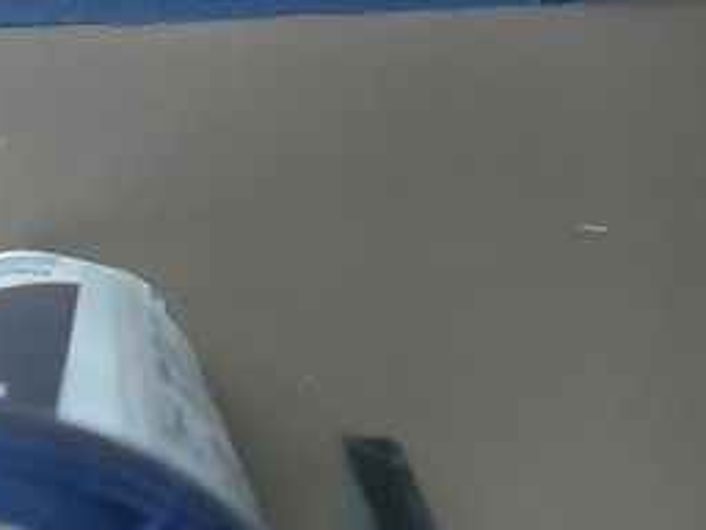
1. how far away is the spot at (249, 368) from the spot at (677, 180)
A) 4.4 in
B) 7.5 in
A
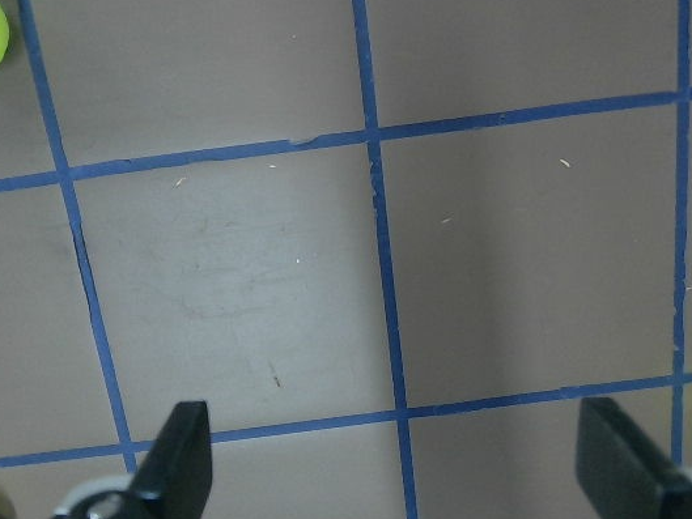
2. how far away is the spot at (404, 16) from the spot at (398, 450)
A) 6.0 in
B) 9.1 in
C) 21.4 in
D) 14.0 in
D
